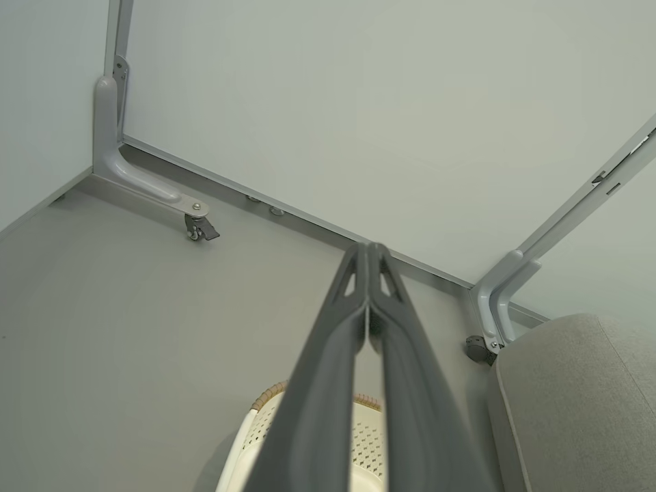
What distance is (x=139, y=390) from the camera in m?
0.495

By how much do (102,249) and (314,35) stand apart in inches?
20.84

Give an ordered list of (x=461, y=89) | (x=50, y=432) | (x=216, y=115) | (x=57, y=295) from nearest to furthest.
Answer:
(x=50, y=432) < (x=57, y=295) < (x=461, y=89) < (x=216, y=115)

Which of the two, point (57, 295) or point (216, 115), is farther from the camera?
point (216, 115)

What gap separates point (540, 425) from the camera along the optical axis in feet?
1.704

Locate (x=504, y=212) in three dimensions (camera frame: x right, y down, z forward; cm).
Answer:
(41.8, -7.8, 75.7)

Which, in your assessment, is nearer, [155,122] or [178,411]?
[178,411]

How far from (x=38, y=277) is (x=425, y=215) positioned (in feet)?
2.403

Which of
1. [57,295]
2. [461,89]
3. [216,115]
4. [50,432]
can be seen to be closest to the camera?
[50,432]

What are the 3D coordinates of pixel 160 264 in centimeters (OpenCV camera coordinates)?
(-30.9, 3.5, 64.7)

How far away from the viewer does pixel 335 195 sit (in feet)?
2.515

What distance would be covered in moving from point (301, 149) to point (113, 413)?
54.0 centimetres

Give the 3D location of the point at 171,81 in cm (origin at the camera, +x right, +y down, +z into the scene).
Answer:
(-29.4, -31.1, 64.2)

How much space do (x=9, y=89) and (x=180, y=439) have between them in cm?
47.9

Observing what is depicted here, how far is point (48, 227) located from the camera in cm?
60.7

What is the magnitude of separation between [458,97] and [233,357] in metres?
0.620

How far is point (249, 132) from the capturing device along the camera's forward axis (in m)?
0.692

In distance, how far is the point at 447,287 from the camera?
980 mm

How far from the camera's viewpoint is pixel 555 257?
0.823 meters

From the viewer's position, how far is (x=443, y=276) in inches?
35.23

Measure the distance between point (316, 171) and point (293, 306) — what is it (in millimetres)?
294

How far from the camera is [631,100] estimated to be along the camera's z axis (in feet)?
1.880

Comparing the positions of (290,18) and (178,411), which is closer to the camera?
(178,411)
